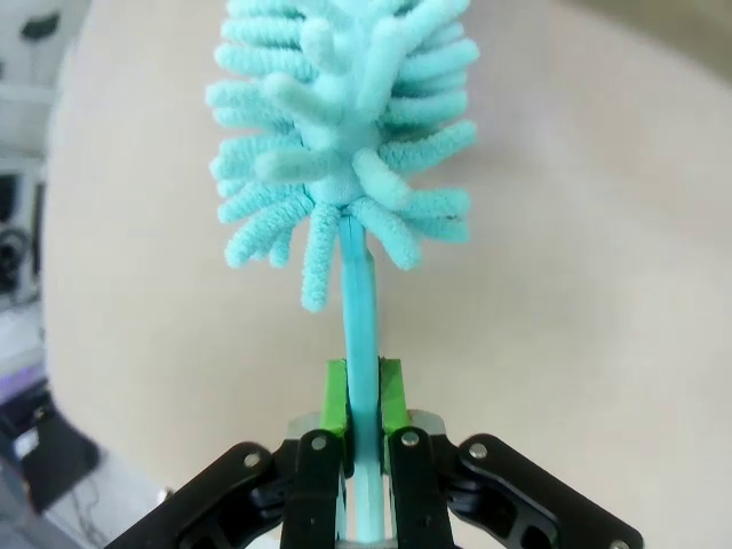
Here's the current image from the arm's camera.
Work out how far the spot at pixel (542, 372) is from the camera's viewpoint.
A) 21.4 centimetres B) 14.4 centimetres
A

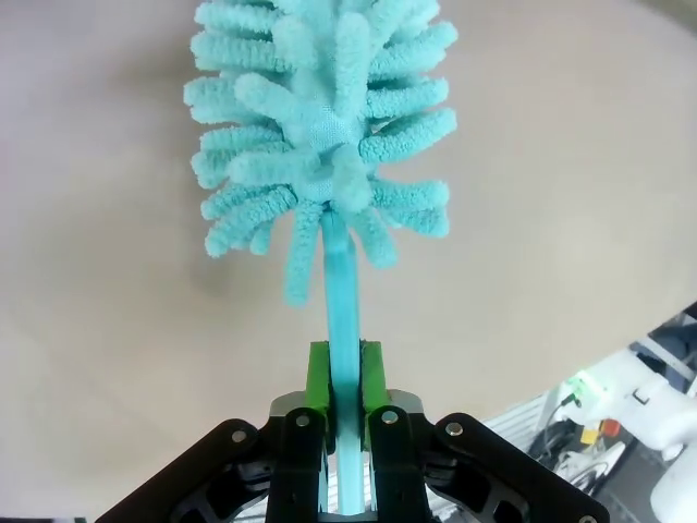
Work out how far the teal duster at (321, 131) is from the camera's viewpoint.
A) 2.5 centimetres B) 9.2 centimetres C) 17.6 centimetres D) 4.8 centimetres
B

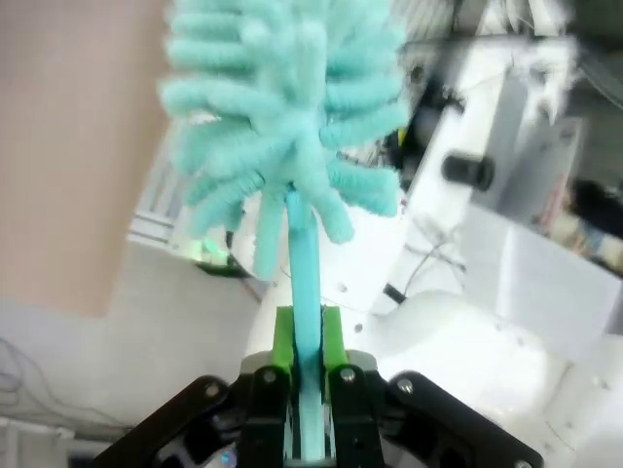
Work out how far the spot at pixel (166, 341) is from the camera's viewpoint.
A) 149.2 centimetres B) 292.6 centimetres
A

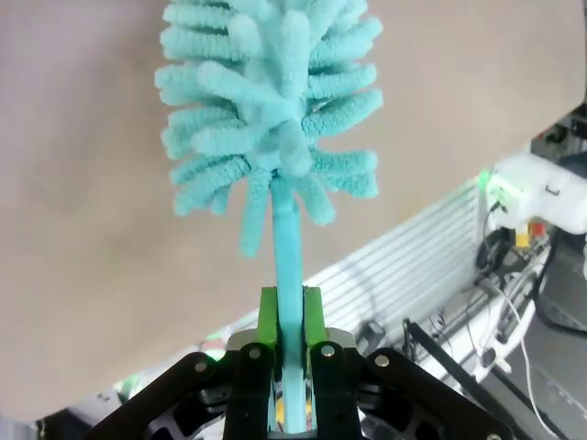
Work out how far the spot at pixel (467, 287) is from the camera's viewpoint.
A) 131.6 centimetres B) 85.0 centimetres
B

